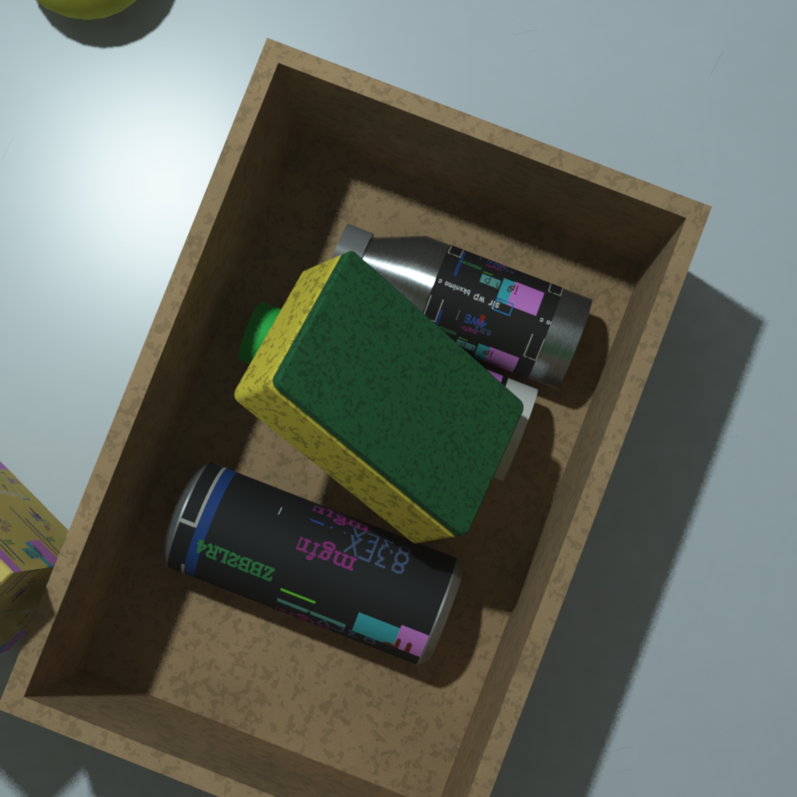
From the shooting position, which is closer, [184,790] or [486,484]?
[486,484]

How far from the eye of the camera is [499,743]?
626 mm

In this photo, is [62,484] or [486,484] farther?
[62,484]

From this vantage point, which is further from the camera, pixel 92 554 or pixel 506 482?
pixel 506 482

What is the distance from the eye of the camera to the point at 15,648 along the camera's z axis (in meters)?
0.749

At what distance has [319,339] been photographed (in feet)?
2.031

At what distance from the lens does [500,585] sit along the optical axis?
0.747 meters

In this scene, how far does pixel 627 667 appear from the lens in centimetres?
74.7

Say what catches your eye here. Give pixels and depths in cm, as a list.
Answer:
- sponge (382, 399): 63.2 cm
- bottle (480, 302): 71.1 cm

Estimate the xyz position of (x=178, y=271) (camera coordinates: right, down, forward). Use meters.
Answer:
(-0.092, -0.053, 0.641)

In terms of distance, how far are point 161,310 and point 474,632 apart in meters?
0.228

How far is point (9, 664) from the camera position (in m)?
0.748

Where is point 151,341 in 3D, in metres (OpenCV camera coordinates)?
(-0.103, -0.024, 0.639)

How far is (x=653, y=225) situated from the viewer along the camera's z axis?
0.677 m

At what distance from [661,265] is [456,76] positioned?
16.9 centimetres

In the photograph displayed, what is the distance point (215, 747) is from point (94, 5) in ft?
1.149

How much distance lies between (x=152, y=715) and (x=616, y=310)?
0.964 feet

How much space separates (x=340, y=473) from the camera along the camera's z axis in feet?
2.120
